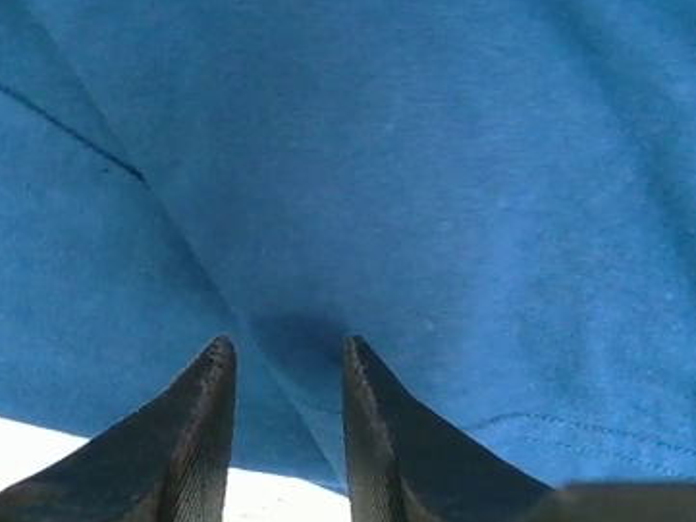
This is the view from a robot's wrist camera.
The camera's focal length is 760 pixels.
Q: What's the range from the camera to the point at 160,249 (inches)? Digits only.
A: 6.2
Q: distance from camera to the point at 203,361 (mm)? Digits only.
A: 127
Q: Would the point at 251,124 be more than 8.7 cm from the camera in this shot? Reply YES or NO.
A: YES
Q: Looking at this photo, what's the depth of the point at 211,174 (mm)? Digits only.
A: 147
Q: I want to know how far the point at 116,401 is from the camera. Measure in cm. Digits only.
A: 17.5
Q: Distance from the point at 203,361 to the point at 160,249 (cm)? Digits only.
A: 4.0
